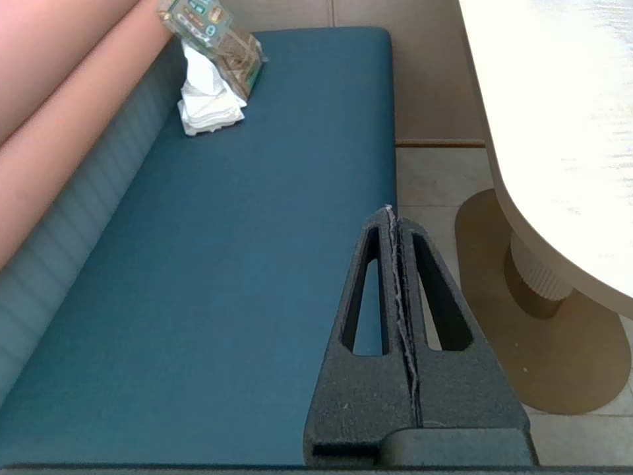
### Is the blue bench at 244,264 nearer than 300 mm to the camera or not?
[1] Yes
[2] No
2

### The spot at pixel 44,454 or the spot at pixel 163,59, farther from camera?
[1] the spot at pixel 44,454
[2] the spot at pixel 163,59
2

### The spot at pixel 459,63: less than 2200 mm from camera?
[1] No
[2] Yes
2

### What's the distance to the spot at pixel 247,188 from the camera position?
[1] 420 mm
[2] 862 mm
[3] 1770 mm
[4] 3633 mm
2

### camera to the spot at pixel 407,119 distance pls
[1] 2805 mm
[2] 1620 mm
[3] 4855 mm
2

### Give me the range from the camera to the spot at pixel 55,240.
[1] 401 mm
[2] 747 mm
2

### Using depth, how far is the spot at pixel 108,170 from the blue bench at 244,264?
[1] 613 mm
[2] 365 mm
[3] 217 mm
2

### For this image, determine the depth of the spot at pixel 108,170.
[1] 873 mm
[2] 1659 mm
1

